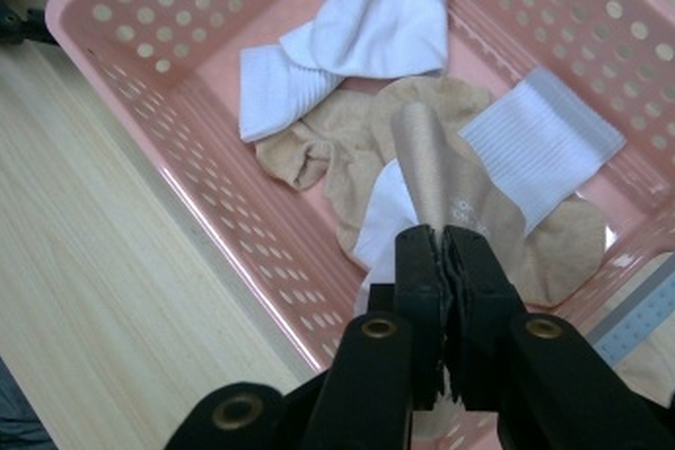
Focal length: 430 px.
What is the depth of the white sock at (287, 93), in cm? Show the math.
Actual size ≈ 5.6 cm
Edge pixels: (241, 93), (327, 93)
Size in the image = 327 - 241 = 86 px
Distance from the camera = focal length × actual size / size in the image = 430 × 5.6 / 86 = 28.0 cm
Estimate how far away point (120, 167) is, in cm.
28.2
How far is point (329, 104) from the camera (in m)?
0.267
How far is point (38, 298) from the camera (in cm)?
27.3
